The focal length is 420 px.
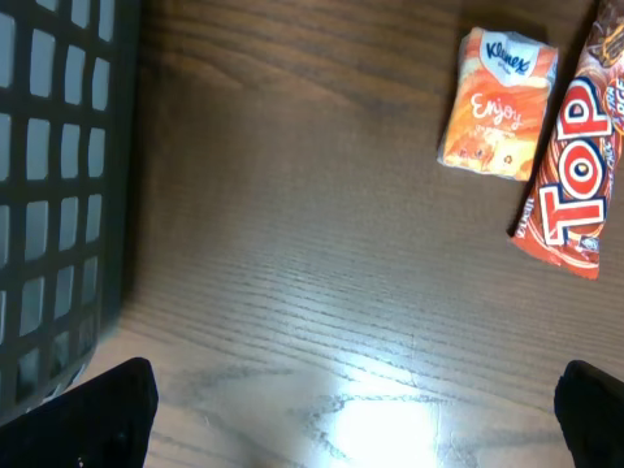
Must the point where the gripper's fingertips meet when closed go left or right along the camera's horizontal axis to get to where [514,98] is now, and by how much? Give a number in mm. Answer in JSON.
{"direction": "right", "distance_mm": 100}

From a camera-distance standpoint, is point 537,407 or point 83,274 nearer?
point 83,274

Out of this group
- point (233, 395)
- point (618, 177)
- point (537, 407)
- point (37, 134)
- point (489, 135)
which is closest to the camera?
point (37, 134)

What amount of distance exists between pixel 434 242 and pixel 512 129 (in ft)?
0.274

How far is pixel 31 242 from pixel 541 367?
0.967 feet

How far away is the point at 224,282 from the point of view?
29.5cm

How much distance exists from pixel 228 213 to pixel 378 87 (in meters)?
0.127

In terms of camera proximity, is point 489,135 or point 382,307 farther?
point 382,307

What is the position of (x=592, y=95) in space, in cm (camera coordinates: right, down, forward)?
(15.4, -7.6, 21.6)

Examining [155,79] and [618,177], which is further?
[155,79]

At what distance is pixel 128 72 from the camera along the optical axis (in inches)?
10.61

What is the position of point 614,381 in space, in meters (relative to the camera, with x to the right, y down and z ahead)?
(0.058, 0.028, 0.075)

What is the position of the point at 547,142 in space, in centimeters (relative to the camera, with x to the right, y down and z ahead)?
(13.7, -5.3, 23.2)

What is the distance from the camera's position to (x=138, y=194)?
297mm

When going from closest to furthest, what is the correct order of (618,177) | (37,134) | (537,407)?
(37,134) < (618,177) < (537,407)

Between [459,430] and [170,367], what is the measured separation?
208mm

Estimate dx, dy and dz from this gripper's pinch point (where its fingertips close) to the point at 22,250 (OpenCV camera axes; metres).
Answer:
(-0.132, -0.027, 0.099)

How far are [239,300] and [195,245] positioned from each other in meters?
0.048

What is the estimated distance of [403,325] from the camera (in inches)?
10.89

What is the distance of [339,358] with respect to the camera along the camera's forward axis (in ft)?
0.945

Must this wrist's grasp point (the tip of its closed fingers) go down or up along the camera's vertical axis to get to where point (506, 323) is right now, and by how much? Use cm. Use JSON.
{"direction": "down", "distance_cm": 2.4}

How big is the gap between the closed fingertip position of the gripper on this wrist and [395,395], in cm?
21.1

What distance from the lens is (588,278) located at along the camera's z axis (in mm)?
250

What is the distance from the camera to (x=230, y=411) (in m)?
0.309

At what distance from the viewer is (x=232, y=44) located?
271 millimetres

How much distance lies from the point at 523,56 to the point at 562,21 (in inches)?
1.97

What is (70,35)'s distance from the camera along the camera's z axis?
0.669 ft
